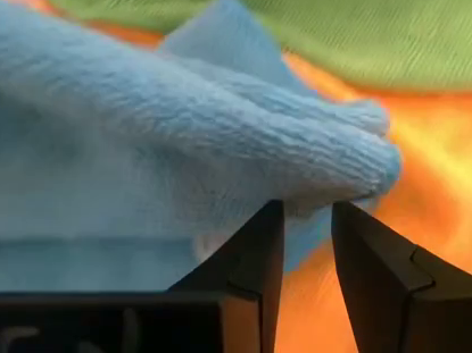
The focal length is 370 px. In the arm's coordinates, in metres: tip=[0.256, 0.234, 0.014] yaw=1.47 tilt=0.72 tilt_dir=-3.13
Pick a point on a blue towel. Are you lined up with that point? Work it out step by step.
Blue towel: pixel (366, 173)
Where the gripper would land if lowered straight down: (312, 215)
Gap right in the picture ≈ 0.015 m
Gap up in the picture ≈ 0.008 m
Picture right, in the arm's axes = (cos(yaw), sin(yaw)) = (cos(1.47), sin(1.47)) = (0.101, 0.995)
Picture up, in the arm's axes = (-sin(yaw), cos(yaw)) = (-0.995, 0.101)
Move = gap right × picture right + gap up × picture up = 0.015 × (0.101, 0.995) + 0.008 × (-0.995, 0.101) = (-0.006, 0.016) m
Goal = tip + move = (0.256, 0.234) + (-0.006, 0.016) = (0.250, 0.250) m
Length of the move = √((-0.006)² + 0.016²) = 0.017 m
Lined up (within 0.02 m)? 0.017 < 0.02, so yes
